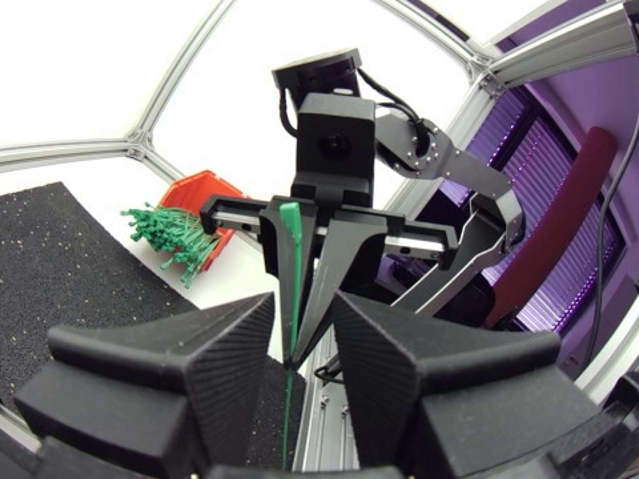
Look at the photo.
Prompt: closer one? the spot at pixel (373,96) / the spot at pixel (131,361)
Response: Of the spot at pixel (131,361) and the spot at pixel (373,96), the one nearer the lens is the spot at pixel (131,361).

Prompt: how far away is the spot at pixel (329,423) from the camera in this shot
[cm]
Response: The distance between the camera and the spot at pixel (329,423) comes out to 39.6 centimetres.

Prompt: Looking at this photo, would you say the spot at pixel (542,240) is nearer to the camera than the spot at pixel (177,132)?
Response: No.

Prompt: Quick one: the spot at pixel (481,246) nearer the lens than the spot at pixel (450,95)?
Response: Yes.

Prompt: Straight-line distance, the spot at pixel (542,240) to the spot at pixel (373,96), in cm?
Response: The spot at pixel (373,96) lies at a distance from the spot at pixel (542,240) of about 208.7 centimetres.

